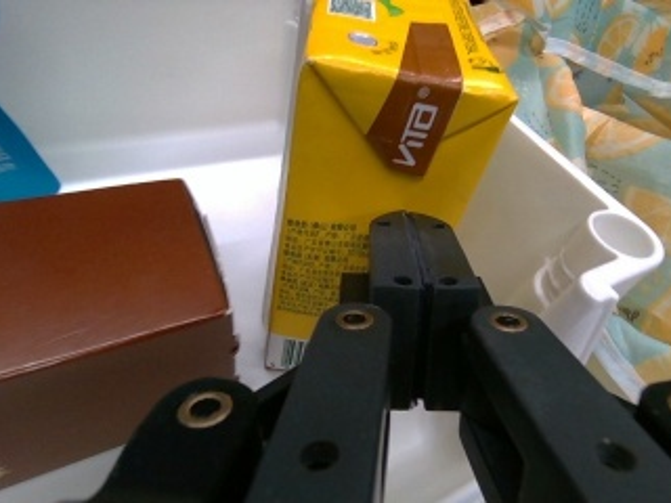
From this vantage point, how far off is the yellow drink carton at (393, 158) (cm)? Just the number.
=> 8.3
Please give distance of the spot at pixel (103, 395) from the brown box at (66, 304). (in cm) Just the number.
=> 2.4
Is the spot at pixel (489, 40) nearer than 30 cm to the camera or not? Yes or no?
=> yes
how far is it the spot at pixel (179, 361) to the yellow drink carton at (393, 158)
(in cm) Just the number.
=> 7.1
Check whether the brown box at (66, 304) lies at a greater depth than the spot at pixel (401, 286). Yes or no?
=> yes
